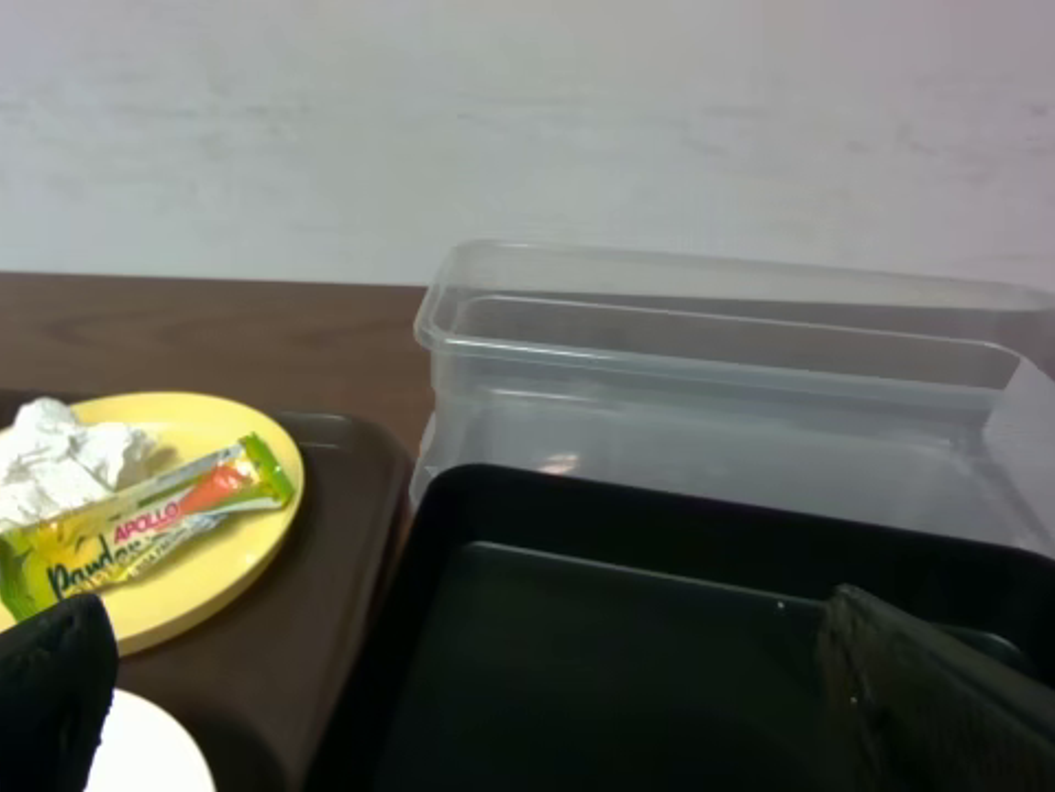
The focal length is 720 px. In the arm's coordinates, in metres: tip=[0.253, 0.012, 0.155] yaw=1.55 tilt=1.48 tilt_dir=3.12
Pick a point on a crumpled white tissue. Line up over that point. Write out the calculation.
Crumpled white tissue: at (51, 458)
Where the gripper would land: below the picture
Error right in the picture ≈ -0.187 m
Error up in the picture ≈ 0.205 m
Picture right, in the arm's axes = (cos(yaw), sin(yaw)) = (cos(1.55), sin(1.55)) = (0.021, 1.000)
Picture up, in the arm's axes = (-sin(yaw), cos(yaw)) = (-1.000, 0.021)
Move = error right * picture right + error up * picture up = -0.187 * (0.021, 1.000) + 0.205 * (-1.000, 0.021) = (-0.209, -0.183) m
Target = tip + move = (0.253, 0.012) + (-0.209, -0.183) = (0.044, -0.171) m
Distance to move = sqrt((-0.209)^2 + (-0.183)^2) = 0.278 m
Lined up to begin with (within 0.02 m)? 0.278 >= 0.02, so no
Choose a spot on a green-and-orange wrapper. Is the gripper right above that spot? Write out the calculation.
Green-and-orange wrapper: at (141, 529)
Where the gripper would land: below the picture
Error right in the picture ≈ -0.143 m
Error up in the picture ≈ 0.186 m
Picture right, in the arm's axes = (cos(yaw), sin(yaw)) = (cos(1.55), sin(1.55)) = (0.021, 1.000)
Picture up, in the arm's axes = (-sin(yaw), cos(yaw)) = (-1.000, 0.021)
Move = error right * picture right + error up * picture up = -0.143 * (0.021, 1.000) + 0.186 * (-1.000, 0.021) = (-0.189, -0.139) m
Target = tip + move = (0.253, 0.012) + (-0.189, -0.139) = (0.064, -0.127) m
Distance to move = sqrt((-0.189)^2 + (-0.139)^2) = 0.235 m
Lined up (within 0.02 m)? 0.235 >= 0.02, so no
